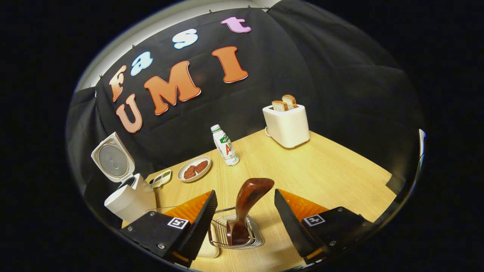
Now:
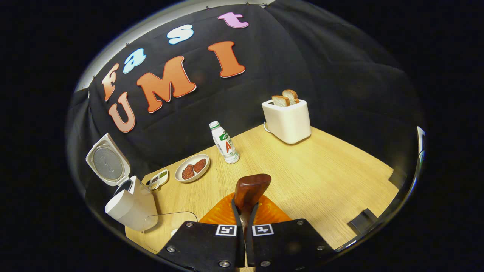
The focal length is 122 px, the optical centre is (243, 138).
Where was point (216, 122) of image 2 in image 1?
[217, 126]
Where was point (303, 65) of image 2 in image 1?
[306, 70]
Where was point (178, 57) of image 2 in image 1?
[184, 62]
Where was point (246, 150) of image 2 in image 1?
[246, 154]
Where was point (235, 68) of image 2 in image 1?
[238, 74]
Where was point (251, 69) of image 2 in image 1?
[254, 74]
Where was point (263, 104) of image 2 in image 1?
[263, 109]
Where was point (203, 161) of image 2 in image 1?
[205, 162]
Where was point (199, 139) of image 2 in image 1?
[202, 142]
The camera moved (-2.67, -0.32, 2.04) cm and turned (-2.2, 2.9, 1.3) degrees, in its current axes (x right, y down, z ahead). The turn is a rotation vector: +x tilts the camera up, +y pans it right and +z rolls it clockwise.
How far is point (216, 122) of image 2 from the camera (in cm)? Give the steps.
Same point in image 1: (217, 126)
Lens distortion: small
With the camera's turn undone = (217, 126) rotated by (2.2, -2.9, -1.3) degrees = (210, 122)
Parallax in x = 210 - 216 = -6 px, too small to triangulate
Depth by eye ≈ 43.5 cm
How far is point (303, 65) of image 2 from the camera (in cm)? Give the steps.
Same point in image 1: (306, 70)
Lens distortion: too large to triangulate
Depth by eye ≈ 63.3 cm
